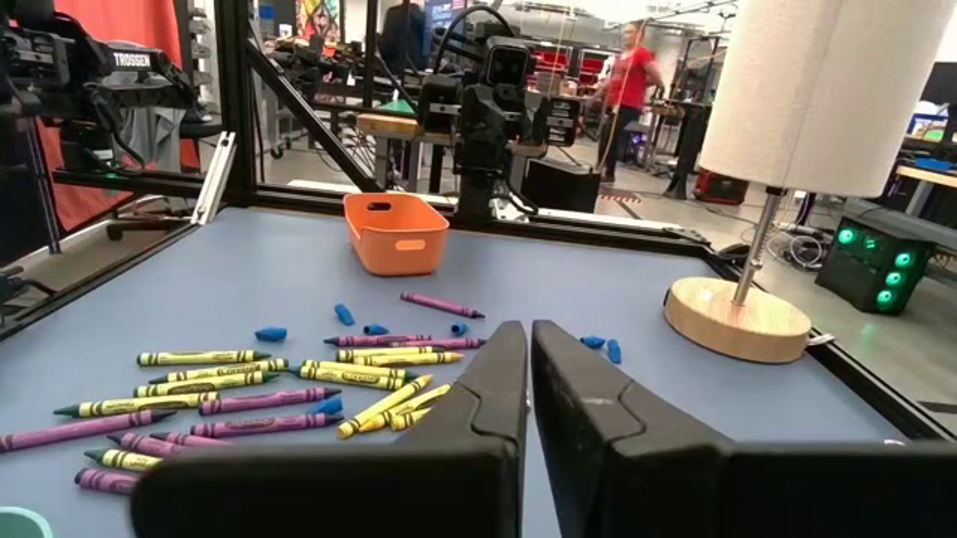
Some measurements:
### An arm moving in from the image's left side grabs the first object it reaches horizontally. Which is it, the purple-pink crayon at (x=274, y=425) or the pink crayon at (x=105, y=480)?
the pink crayon

### Suppose two grippers wait at opposite side edges of the image. Which one, left or right, has the longer reach to the purple-pink crayon at (x=274, y=425)?
right

### In photo terms, if a rope tied to the pink crayon at (x=105, y=480) is pulled rightwards, does the pink crayon at (x=105, y=480) move toward the centre or away from the centre?
toward the centre

